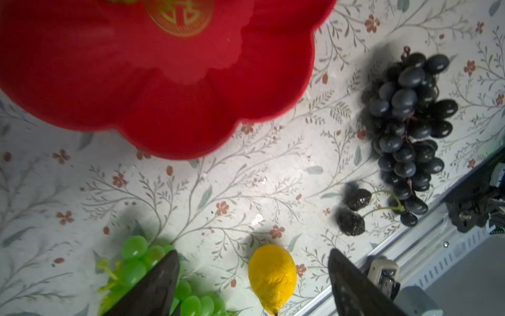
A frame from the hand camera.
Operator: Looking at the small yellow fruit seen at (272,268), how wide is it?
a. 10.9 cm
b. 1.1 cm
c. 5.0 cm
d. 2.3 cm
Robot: c
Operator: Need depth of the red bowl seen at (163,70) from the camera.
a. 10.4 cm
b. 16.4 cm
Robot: b
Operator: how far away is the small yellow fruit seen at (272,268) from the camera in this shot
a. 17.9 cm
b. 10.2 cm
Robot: a
